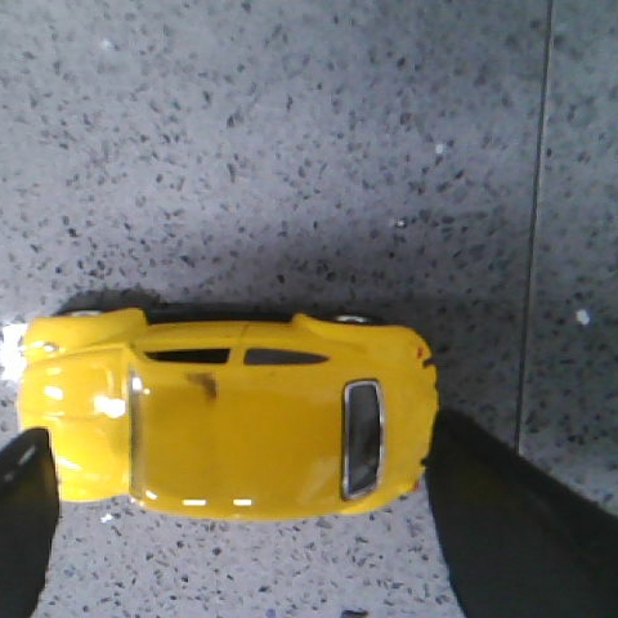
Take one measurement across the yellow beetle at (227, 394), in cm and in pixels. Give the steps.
Physical span ≈ 4.3 cm
Edge pixels: (224, 516), (230, 321)
Span in the image = √((230 − 224)² + (516 − 321)²) = 195 px
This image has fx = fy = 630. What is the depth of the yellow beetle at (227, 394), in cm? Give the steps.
Depth = focal length × physical span / span in the image = 630 × 4.3 / 195 = 13.9 cm
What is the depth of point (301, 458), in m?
0.133
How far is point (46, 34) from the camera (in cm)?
16.7
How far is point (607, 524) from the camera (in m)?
0.077
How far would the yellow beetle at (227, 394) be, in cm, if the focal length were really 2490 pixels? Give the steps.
Depth = focal length × physical span / span in the image = 2490 × 4.3 / 195 = 54.9 cm
